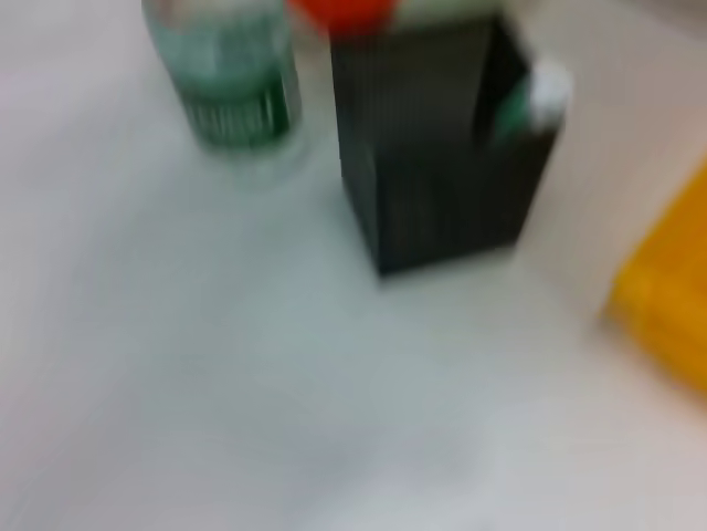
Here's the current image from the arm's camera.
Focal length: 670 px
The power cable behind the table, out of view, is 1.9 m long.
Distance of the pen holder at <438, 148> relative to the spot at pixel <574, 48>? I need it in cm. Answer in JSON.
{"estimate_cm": 20.3}
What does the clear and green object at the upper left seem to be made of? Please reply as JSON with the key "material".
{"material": "clear plastic or glass"}
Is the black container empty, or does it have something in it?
It has something in it, as a green and white item is poking out of its top.
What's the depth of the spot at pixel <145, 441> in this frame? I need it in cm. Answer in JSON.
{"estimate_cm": 29.3}
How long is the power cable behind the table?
The power cable is 1.9 m long.
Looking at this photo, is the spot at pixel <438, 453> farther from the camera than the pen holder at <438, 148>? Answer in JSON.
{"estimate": true}
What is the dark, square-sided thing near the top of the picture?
It looks like a black open-topped holder, such as a pen cup, with a few things in it.
